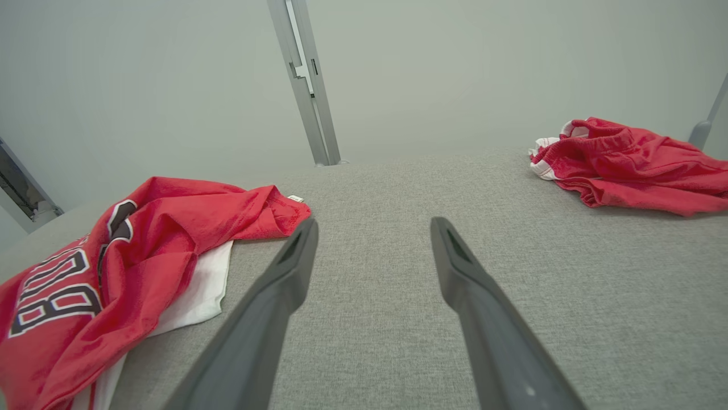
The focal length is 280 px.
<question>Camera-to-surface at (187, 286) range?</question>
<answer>238 mm</answer>
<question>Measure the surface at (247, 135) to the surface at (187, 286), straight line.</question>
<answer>614 mm</answer>
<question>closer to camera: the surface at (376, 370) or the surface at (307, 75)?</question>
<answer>The surface at (376, 370)</answer>
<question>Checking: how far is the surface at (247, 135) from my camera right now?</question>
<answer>769 mm</answer>
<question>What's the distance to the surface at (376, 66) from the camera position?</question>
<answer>650 mm</answer>
